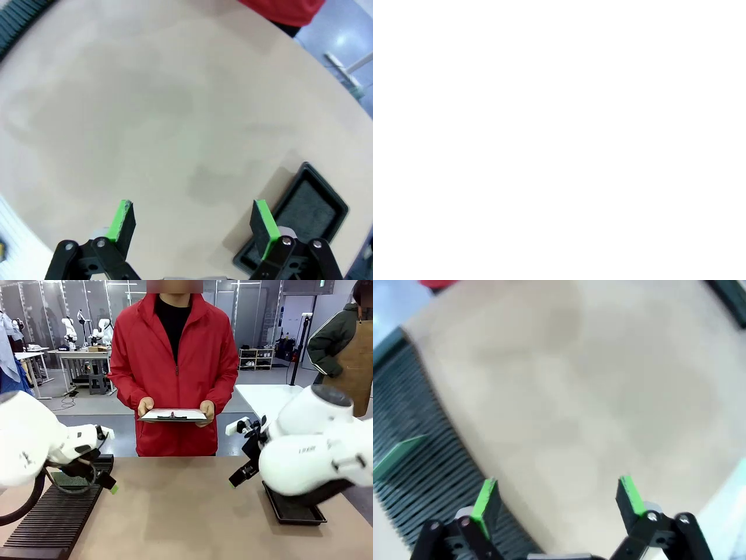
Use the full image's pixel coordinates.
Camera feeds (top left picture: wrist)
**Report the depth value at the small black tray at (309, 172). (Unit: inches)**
11.1

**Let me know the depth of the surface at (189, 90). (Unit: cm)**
31.4

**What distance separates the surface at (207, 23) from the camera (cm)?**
33.6

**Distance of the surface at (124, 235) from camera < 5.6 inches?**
yes

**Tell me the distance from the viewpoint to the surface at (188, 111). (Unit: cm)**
30.9

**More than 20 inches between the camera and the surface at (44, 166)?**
no

